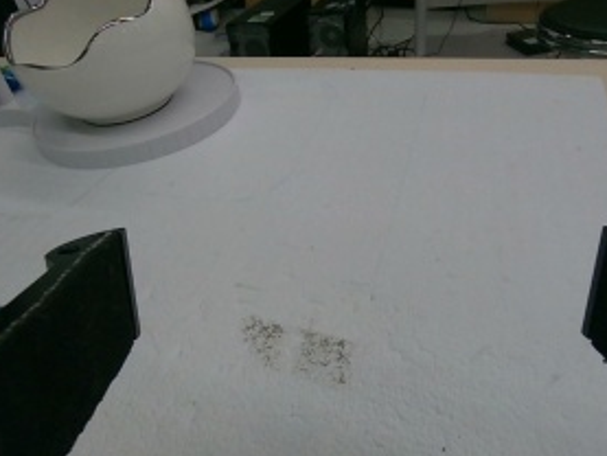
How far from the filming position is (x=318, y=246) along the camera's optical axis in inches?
9.76

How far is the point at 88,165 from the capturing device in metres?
0.340

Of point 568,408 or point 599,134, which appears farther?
point 599,134

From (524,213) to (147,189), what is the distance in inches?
8.93

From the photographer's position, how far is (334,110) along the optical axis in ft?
1.192

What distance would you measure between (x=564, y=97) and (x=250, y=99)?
240 millimetres

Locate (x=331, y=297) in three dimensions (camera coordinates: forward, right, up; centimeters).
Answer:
(22.1, 1.3, -3.2)

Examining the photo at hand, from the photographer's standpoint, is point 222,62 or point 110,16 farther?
point 222,62

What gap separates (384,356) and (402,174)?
13.1 cm

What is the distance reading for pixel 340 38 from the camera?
1676mm

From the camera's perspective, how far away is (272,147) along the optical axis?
33.2 centimetres

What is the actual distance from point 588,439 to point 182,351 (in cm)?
15.7

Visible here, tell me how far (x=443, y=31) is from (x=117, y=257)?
2.387 meters

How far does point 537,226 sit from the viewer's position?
24.0cm

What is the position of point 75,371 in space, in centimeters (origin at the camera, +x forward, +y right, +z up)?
(7.3, -3.5, -2.2)

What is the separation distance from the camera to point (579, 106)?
1.067 ft

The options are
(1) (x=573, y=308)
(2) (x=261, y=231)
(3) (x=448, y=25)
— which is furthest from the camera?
(3) (x=448, y=25)

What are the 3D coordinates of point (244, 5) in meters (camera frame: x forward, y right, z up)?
(2.875, -0.357, 1.346)

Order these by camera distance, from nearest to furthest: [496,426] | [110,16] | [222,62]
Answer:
[496,426], [110,16], [222,62]

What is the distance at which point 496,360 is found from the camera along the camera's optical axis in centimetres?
18.5

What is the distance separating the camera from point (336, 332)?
0.205 metres

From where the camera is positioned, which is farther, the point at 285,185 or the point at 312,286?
the point at 285,185

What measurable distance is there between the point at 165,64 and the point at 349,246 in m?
0.196
